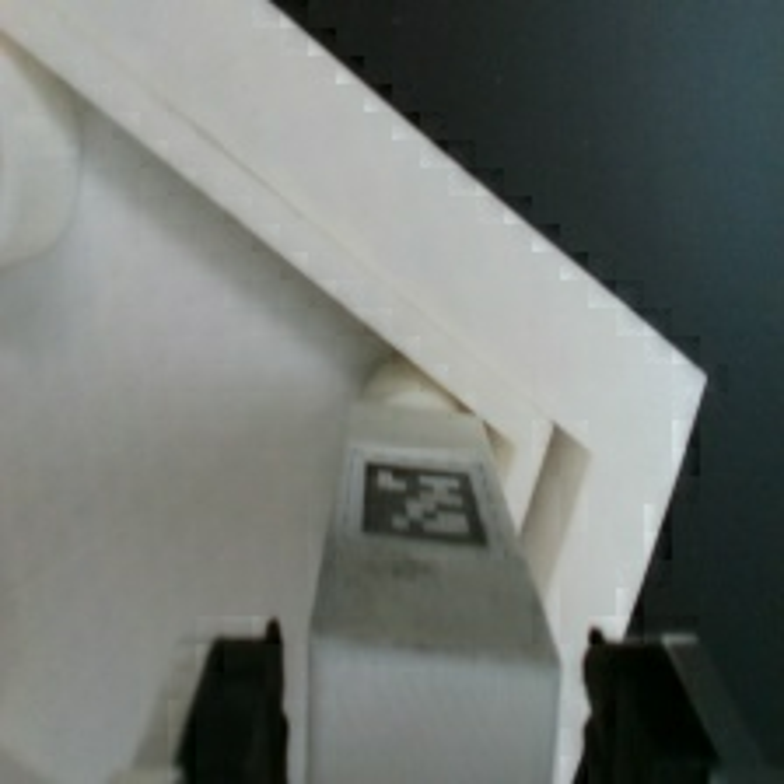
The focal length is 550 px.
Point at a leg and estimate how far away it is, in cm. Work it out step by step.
Pixel: (428, 561)
Endpoints: (320, 591), (533, 591)
Size in pixels = 533 - 320 = 213 px
Physical size ≈ 2.7 cm
Distance = focal length · physical size / size in pixels = 550 · 2.7 / 213 = 7.0 cm
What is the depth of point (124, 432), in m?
0.157
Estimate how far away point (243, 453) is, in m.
0.157
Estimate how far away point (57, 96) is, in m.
0.136
